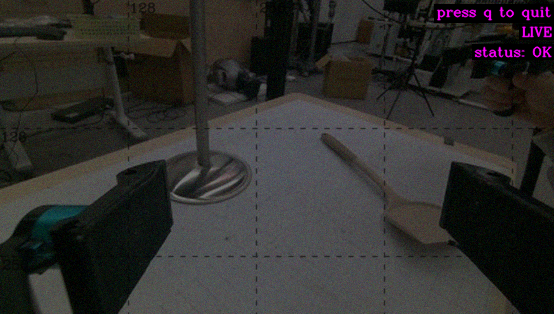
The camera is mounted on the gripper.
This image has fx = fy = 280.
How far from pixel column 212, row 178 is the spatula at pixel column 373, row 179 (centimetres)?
25.7
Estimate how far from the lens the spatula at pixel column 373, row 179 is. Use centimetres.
46.4
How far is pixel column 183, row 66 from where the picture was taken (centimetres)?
223.7
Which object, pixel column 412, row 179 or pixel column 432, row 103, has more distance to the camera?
pixel column 432, row 103
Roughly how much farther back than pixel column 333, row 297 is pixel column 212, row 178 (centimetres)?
14.5
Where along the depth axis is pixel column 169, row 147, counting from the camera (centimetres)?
51.5
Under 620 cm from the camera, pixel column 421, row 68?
Yes
